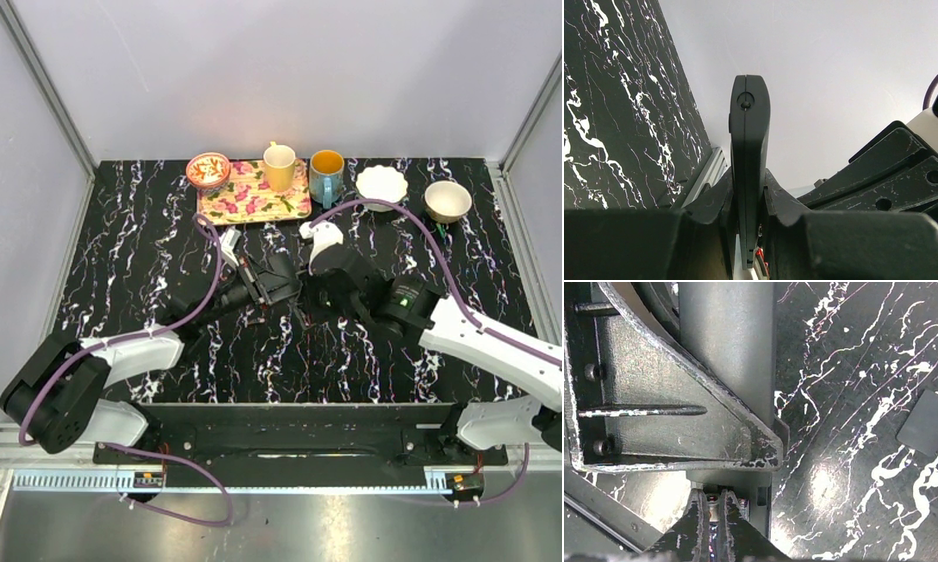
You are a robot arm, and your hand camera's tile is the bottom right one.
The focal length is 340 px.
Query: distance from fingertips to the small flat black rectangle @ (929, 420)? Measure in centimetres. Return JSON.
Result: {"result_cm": 27.2}
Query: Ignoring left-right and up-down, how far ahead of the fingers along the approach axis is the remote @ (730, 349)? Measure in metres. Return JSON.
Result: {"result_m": 0.031}
